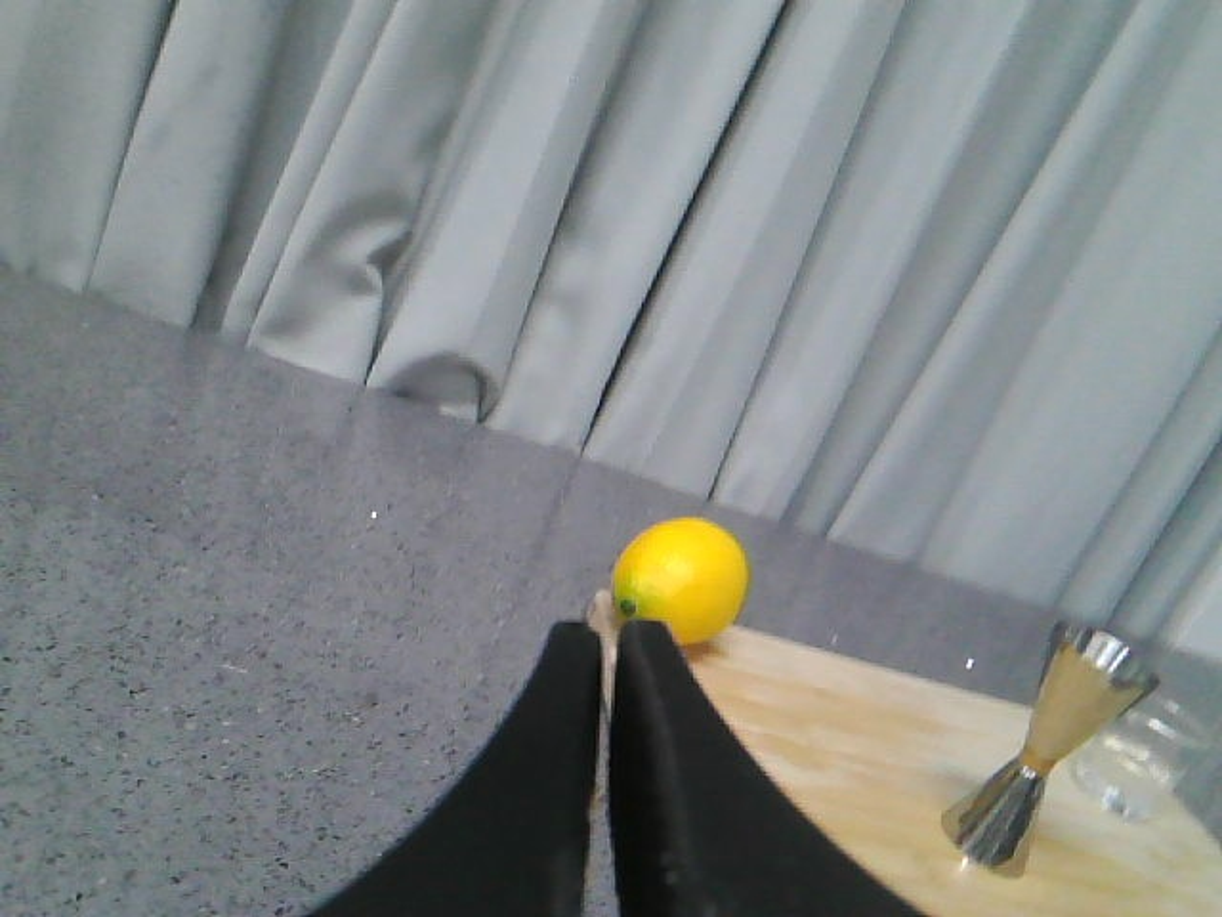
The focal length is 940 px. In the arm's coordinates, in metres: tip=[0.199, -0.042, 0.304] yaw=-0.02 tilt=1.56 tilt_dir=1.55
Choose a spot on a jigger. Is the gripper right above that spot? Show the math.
Jigger: at (1093, 679)
Going straight down, the gripper lands: below the image
Offset right in the image ~ 0.262 m
Offset up in the image ~ 0.239 m
Image right, in the arm's axes = (cos(yaw), sin(yaw)) = (cos(-0.02), sin(-0.02)) = (1.000, -0.020)
Image up, in the arm's axes = (-sin(yaw), cos(yaw)) = (0.020, 1.000)
Move = offset right * image right + offset up * image up = 0.262 * (1.000, -0.020) + 0.239 * (0.020, 1.000) = (0.267, 0.234) m
New position = tip + move = (0.199, -0.042) + (0.267, 0.234) = (0.466, 0.192) m
Length of the move = sqrt(0.267**2 + 0.234**2) = 0.355 m
Lined up (within 0.02 m)? 0.355 >= 0.02, so no
